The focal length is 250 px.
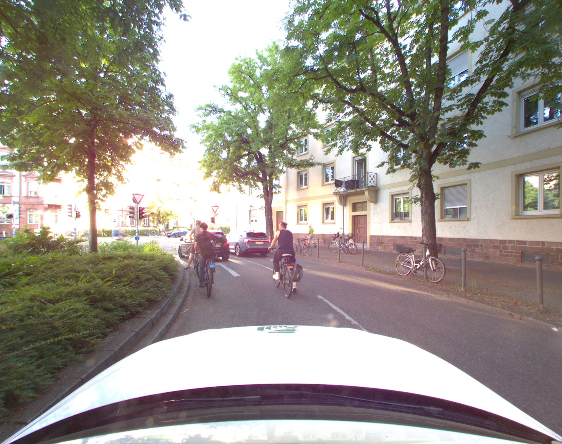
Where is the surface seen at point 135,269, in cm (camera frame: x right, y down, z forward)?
(-290, 93, 496)

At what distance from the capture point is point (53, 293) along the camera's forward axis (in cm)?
299

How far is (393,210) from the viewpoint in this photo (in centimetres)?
1534

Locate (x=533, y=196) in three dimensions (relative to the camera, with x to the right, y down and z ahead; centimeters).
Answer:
(937, -91, 970)

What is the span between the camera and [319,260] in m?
12.2

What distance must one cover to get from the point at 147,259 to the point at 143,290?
2.00m

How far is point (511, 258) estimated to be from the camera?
975cm

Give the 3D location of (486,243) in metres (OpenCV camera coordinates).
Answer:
(8.40, 0.89, 10.60)

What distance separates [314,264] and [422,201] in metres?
4.87

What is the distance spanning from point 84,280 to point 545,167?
13283 mm

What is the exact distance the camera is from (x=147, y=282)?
4587mm

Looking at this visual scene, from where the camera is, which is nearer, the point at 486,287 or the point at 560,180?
the point at 486,287

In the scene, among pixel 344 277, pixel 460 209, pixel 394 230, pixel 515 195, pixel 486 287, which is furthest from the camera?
pixel 394 230

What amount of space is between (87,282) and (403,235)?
14.6 m

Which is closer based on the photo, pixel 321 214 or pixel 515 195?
pixel 515 195

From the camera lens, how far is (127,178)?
10.4 meters

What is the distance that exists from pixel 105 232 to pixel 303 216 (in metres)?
33.0

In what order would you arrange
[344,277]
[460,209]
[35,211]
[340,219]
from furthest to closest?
1. [35,211]
2. [340,219]
3. [460,209]
4. [344,277]

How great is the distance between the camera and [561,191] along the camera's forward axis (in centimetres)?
849

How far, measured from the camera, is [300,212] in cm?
2314

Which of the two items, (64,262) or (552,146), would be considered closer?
(64,262)

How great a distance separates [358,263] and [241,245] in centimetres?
648

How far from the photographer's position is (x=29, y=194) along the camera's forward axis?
33.8 m
